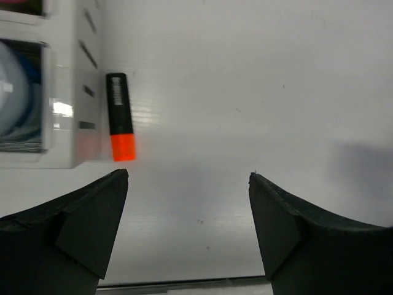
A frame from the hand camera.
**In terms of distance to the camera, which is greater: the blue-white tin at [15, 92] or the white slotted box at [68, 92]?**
The white slotted box

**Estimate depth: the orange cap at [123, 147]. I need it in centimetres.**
28.7 centimetres

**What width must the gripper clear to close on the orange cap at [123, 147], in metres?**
0.026 metres

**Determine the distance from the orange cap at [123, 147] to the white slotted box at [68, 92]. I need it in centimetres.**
12.6 centimetres

